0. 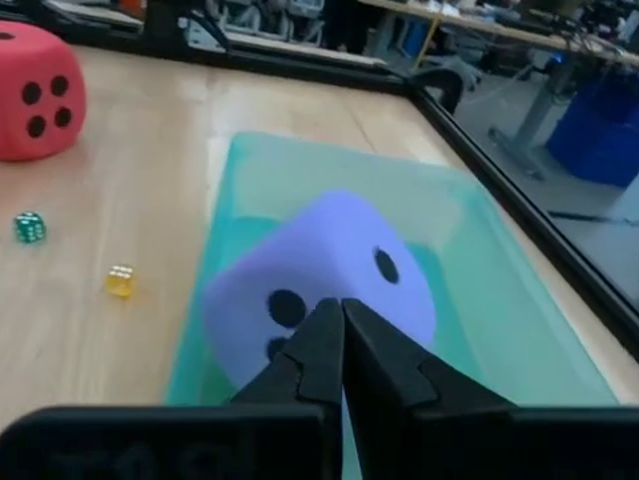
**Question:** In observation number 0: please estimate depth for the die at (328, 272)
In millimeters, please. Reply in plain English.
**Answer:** I'd estimate 163mm.

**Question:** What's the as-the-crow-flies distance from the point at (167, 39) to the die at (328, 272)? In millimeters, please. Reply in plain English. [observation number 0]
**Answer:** Approximately 526mm.

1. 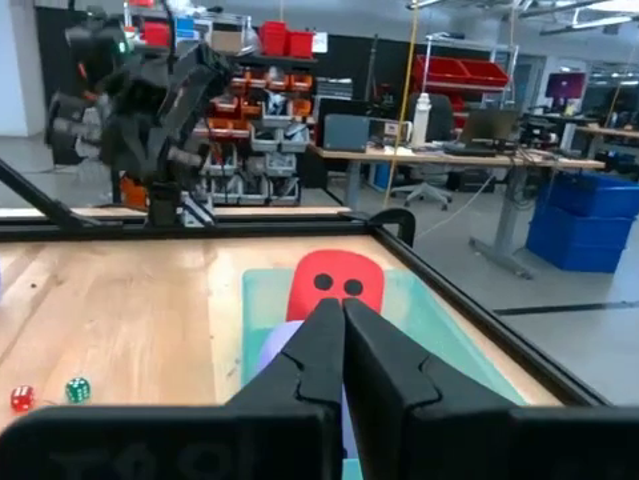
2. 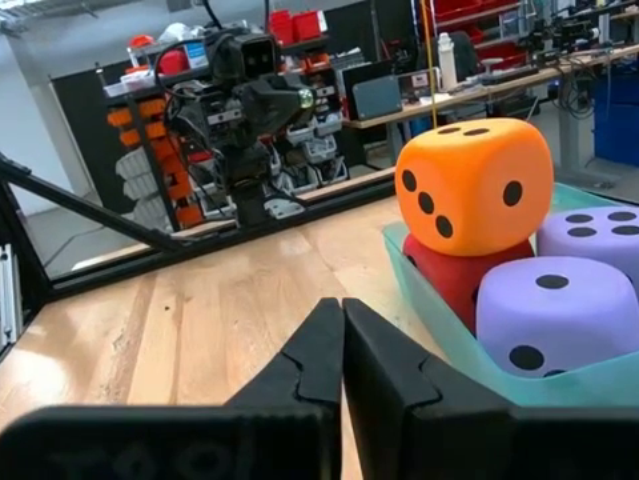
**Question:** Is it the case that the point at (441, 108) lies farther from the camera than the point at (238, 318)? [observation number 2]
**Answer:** yes

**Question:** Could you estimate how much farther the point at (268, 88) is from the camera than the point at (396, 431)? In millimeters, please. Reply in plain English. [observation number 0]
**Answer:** 517mm more distance.

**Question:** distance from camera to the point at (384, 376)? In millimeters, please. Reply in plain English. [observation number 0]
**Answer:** 69mm from the camera.

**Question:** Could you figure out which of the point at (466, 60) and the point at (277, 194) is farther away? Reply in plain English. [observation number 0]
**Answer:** I'd go with the point at (466, 60).

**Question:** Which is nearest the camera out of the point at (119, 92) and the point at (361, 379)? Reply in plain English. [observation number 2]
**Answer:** the point at (361, 379)

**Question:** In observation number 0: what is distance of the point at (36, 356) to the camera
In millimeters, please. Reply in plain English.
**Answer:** It's about 211mm away.

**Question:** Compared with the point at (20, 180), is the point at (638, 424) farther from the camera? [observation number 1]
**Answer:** no

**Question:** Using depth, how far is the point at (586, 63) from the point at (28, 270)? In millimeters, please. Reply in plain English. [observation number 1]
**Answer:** Roughly 5884mm.

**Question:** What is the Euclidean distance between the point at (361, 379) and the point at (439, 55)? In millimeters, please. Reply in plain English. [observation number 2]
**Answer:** Around 2802mm.

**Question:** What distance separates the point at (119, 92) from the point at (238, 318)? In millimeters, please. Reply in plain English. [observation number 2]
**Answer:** I get 2314mm.

